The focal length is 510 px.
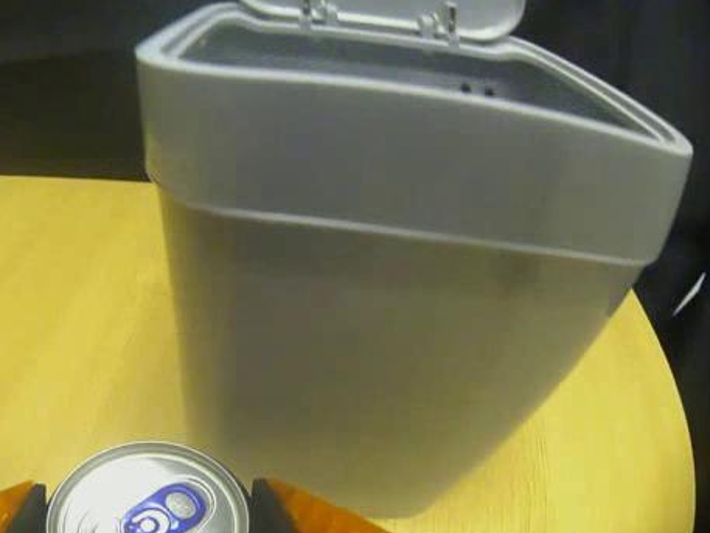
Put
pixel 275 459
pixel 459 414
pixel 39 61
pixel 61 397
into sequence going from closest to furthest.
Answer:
pixel 459 414 → pixel 275 459 → pixel 61 397 → pixel 39 61

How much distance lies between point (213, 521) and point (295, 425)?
0.304 ft

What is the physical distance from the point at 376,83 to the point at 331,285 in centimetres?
7.0

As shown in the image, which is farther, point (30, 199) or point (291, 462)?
point (30, 199)

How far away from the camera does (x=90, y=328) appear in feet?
1.175

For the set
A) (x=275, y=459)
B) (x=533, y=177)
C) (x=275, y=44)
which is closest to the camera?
(x=533, y=177)

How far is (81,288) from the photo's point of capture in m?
0.393

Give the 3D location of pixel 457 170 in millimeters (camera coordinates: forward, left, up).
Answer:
(129, -29, 28)

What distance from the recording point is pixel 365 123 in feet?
0.395

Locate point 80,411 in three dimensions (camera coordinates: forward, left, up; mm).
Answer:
(293, 184, -117)

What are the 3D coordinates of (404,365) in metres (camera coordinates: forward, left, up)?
(0.181, -0.020, -0.040)

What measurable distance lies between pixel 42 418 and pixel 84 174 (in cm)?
43.4

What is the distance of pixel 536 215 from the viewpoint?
139 millimetres

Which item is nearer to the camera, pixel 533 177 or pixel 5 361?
pixel 533 177

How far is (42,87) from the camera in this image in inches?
19.48

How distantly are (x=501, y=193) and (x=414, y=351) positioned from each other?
2.84 inches

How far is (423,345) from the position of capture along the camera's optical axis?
173 mm

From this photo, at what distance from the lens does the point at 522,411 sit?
208 mm

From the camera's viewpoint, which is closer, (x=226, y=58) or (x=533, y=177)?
(x=533, y=177)

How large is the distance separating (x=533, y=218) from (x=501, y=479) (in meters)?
0.268

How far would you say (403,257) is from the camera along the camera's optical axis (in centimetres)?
14.7

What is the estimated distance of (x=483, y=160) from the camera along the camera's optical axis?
0.419 ft

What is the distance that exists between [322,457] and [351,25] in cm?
26.6
